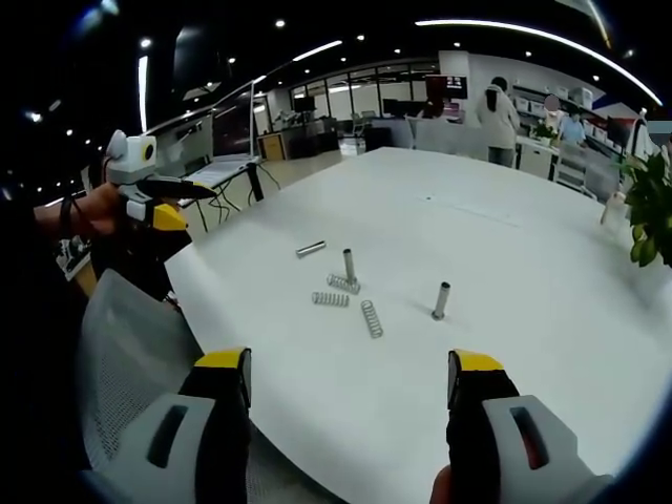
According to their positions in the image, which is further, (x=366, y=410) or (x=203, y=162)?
(x=203, y=162)

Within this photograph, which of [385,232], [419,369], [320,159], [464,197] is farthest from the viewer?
[320,159]

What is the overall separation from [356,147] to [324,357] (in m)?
5.514

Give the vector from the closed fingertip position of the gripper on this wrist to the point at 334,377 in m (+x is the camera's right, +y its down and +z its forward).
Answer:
(-0.015, 0.072, 0.095)

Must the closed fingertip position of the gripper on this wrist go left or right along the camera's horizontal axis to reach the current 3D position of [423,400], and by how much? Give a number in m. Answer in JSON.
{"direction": "right", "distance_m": 0.077}

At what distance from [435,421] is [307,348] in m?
0.173

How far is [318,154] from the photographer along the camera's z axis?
4899 mm

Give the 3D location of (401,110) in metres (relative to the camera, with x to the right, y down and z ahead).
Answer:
(1.377, -3.527, 4.416)

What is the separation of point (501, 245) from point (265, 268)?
45.6 cm

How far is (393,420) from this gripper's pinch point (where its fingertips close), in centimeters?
11.9

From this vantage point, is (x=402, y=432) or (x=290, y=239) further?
(x=290, y=239)

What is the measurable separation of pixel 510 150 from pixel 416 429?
268.0 cm

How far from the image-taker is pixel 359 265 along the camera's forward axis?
1.211 ft

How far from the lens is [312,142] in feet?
15.560

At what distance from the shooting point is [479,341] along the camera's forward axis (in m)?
0.222

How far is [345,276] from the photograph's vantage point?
35.0cm

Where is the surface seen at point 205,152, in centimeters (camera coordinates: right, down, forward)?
(-375.4, -280.4, 466.2)

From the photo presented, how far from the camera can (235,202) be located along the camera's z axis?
9.996 feet

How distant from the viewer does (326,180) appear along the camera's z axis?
75.9cm

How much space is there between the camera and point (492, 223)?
0.419 m

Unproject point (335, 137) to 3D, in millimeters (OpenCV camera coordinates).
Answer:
(-225, -2959, 4937)

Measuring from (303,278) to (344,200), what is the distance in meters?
0.308

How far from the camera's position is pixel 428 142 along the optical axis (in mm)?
1122

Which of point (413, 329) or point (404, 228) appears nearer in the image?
point (413, 329)

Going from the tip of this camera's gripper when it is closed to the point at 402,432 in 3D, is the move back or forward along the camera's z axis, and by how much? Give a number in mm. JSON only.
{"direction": "forward", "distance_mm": 35}

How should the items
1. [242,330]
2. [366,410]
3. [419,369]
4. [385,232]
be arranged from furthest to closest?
1. [385,232]
2. [242,330]
3. [419,369]
4. [366,410]

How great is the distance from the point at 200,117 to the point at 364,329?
22.320 feet
